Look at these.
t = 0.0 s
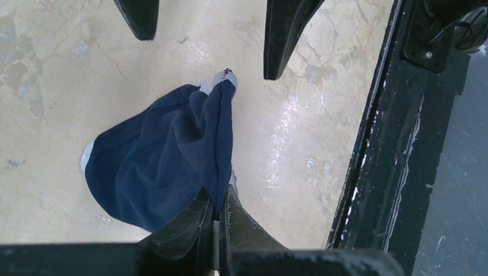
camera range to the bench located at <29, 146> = 29.3 cm
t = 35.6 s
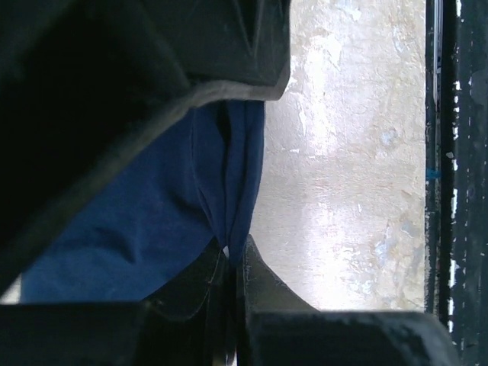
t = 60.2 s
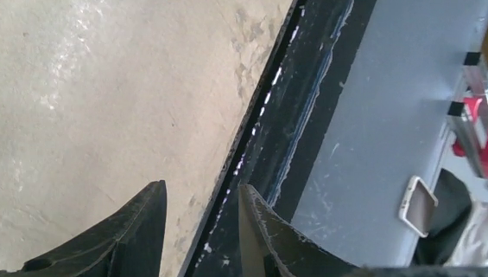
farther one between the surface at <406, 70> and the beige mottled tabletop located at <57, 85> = The surface at <406, 70>
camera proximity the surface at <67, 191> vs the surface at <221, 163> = The surface at <67, 191>
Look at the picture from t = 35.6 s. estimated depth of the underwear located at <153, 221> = 18.3 cm
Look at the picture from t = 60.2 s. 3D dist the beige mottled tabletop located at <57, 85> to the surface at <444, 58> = 67.8 cm
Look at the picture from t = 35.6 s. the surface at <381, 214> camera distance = 19.9 cm
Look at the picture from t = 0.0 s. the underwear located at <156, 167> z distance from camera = 25.5 cm
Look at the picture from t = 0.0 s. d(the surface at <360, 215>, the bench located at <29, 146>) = 39.8 cm
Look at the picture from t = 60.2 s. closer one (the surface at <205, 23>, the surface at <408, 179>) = The surface at <205, 23>
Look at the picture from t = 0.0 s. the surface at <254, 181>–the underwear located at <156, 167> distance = 13.4 cm
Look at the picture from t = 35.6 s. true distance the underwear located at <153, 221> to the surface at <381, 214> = 13.5 cm
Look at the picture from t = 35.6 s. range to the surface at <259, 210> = 19.2 cm
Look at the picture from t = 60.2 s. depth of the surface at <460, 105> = 74.4 cm
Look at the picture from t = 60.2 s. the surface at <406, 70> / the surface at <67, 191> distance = 50.5 cm
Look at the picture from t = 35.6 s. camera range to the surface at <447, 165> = 19.7 cm
